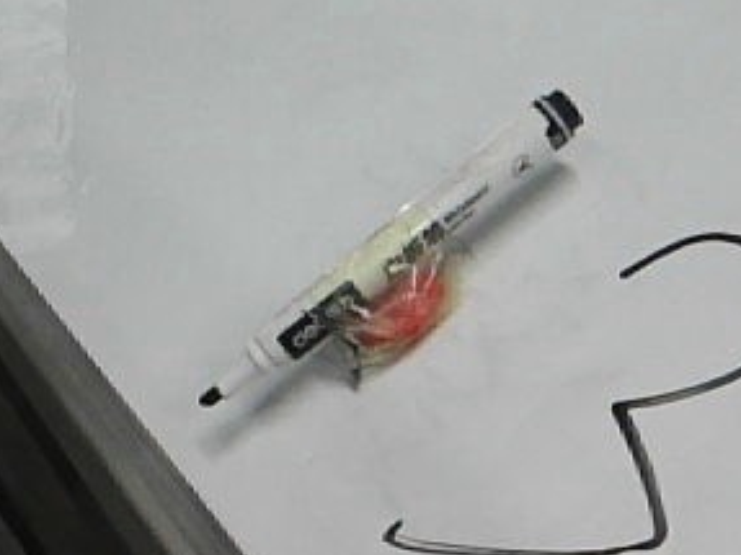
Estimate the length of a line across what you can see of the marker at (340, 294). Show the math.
True size ≈ 14.1 cm
Edges: (203, 405), (575, 105)
Size in pixels = sqrt((575 - 203)^2 + (405 - 105)^2) = 478 px
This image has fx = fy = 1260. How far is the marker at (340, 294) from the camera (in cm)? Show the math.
Distance = focal length * true size / size in pixels = 1260 * 14.1 / 478 = 37.2 cm
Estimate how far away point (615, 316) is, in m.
0.34
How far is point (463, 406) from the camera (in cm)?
35.7
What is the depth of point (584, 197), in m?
0.37
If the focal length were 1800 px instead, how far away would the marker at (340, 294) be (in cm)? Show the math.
Distance = focal length * true size / size in pixels = 1800 * 14.1 / 478 = 53.1 cm
